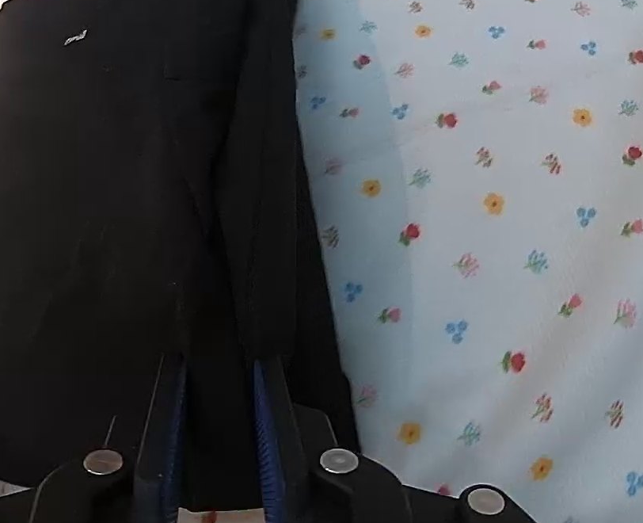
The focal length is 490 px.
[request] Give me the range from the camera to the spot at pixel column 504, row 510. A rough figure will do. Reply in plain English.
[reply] Measured from the camera, the spot at pixel column 504, row 510 is 7 cm away.
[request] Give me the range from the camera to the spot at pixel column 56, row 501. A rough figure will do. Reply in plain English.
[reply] Measured from the camera, the spot at pixel column 56, row 501 is 6 cm away.
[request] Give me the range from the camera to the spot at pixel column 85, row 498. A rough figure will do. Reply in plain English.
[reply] Measured from the camera, the spot at pixel column 85, row 498 is 6 cm away.
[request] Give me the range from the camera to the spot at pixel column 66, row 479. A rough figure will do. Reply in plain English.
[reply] Measured from the camera, the spot at pixel column 66, row 479 is 7 cm away.
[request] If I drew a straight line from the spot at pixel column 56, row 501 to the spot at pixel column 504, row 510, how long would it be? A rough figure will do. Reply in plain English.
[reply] The distance from the spot at pixel column 56, row 501 to the spot at pixel column 504, row 510 is 7 cm.
